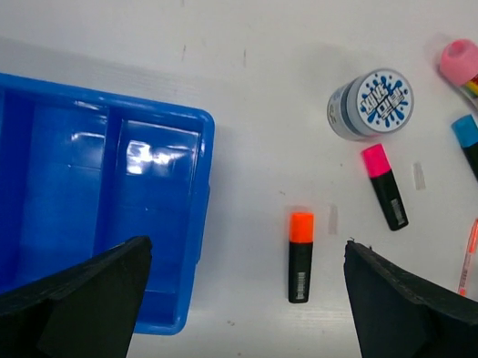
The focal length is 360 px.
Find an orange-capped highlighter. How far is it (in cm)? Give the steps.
Location: (300, 219)
Edge pixels: (299, 303), (302, 213)
Size in the image = √((302 - 299)² + (303 - 213)²) = 90 px
Physical size ≈ 10.5 cm
Depth = focal length · physical size / size in the image = 360 · 10.5 / 90 = 42.0 cm
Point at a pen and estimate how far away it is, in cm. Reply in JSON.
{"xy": [474, 235], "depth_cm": 46.2}
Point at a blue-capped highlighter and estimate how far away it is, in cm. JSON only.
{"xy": [472, 144], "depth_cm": 43.1}
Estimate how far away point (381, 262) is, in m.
0.114
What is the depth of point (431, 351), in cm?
7.3
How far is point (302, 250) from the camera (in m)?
0.405
